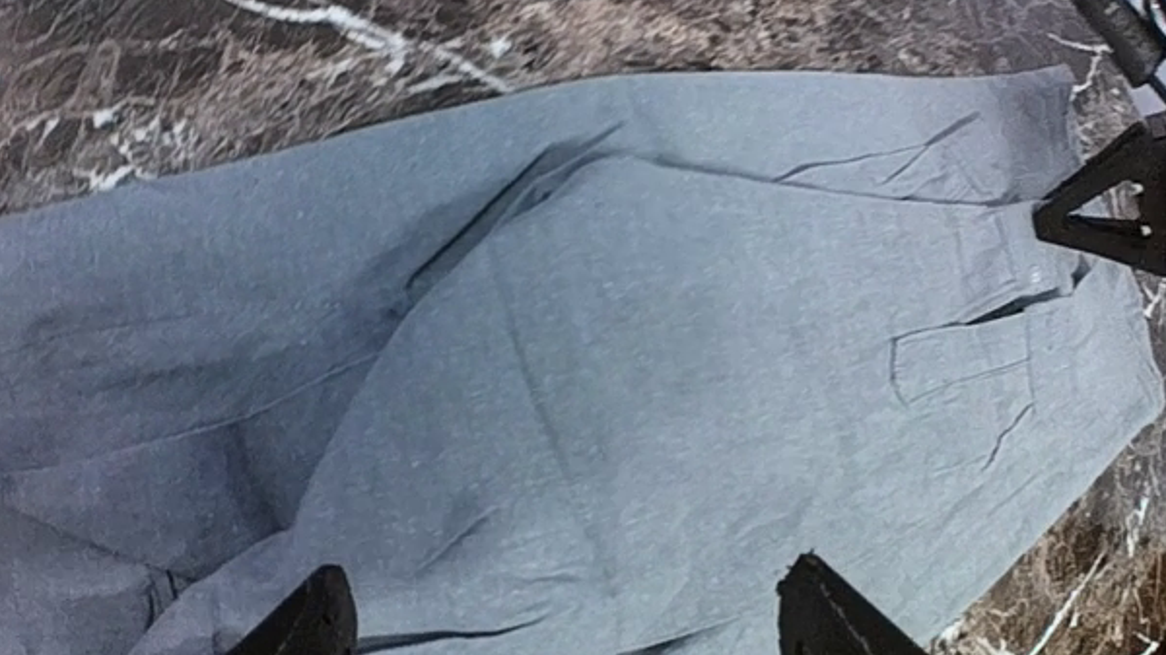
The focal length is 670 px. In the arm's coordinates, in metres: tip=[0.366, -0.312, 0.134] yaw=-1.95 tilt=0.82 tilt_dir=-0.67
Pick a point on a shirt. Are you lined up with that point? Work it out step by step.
Shirt: pixel (630, 360)
Going straight down, the gripper lands at: (468, 543)
Offset right in the picture: about 0.055 m
Offset up in the picture: about 0.060 m
Picture right, in the arm's axes = (cos(yaw), sin(yaw)) = (cos(-1.95), sin(-1.95)) = (-0.370, -0.929)
Picture up, in the arm's axes = (-sin(yaw), cos(yaw)) = (0.929, -0.370)
Move = offset right * picture right + offset up * picture up = 0.055 * (-0.370, -0.929) + 0.060 * (0.929, -0.370) = (0.035, -0.073) m
Target = tip + move = (0.366, -0.312) + (0.035, -0.073) = (0.401, -0.385) m
Length of the move = sqrt(0.035^2 + (-0.073)^2) = 0.081 m
Lined up (within 0.02 m)? 0.081 >= 0.02, so no
